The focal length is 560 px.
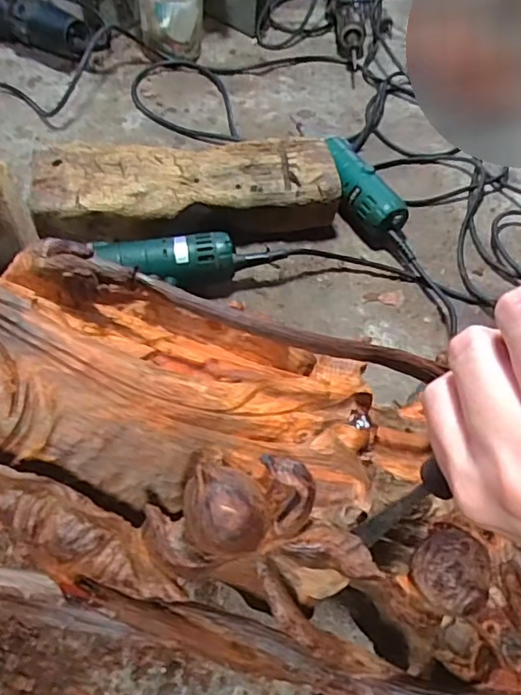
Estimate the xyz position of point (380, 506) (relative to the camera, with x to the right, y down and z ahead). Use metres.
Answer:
(0.057, 0.075, 0.266)

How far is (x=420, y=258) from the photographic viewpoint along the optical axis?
642 millimetres

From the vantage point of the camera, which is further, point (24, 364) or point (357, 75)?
point (357, 75)

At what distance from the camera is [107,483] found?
219 millimetres

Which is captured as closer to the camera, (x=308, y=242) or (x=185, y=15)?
(x=308, y=242)

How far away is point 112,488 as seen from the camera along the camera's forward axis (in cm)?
22.0

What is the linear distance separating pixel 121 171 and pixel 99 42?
282 mm

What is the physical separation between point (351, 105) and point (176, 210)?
1.229 ft

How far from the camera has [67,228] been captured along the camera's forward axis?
0.561m

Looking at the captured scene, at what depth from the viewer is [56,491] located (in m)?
0.189

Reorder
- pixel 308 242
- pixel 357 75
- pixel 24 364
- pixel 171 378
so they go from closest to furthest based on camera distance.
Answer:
pixel 24 364 < pixel 171 378 < pixel 308 242 < pixel 357 75

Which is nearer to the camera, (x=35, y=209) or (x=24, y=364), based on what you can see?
(x=24, y=364)

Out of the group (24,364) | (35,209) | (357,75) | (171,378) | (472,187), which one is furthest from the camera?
(357,75)

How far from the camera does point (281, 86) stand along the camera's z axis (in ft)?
2.631

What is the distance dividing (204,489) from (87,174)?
18.13 inches

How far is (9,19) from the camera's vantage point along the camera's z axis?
0.757 meters

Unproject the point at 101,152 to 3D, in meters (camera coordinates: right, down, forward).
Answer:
(-0.169, -0.208, 0.588)

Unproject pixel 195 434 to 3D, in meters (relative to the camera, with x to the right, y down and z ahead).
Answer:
(-0.027, 0.036, 0.231)

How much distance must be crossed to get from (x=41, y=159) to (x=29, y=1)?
33.7cm

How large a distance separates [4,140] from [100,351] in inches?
23.55

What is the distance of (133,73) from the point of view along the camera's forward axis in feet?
2.593

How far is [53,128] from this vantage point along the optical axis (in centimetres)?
71.4

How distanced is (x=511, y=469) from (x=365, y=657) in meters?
0.129
